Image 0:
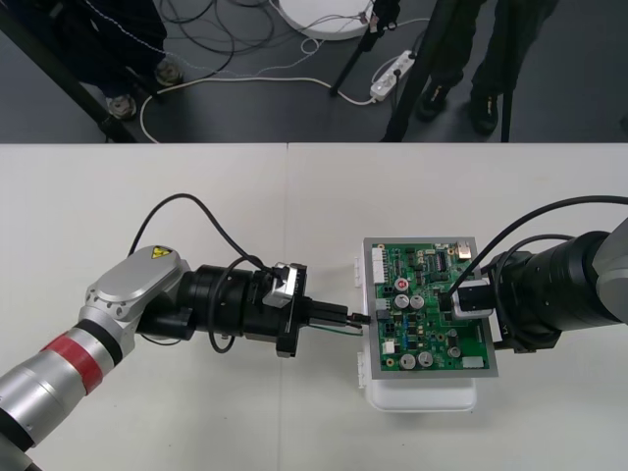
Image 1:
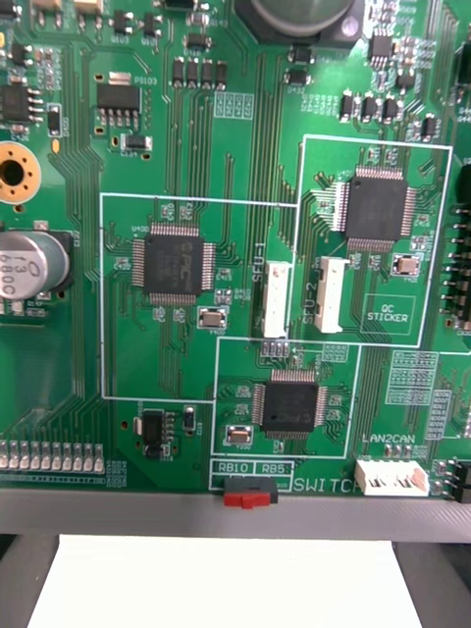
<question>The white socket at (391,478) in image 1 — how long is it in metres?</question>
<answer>0.013 m</answer>
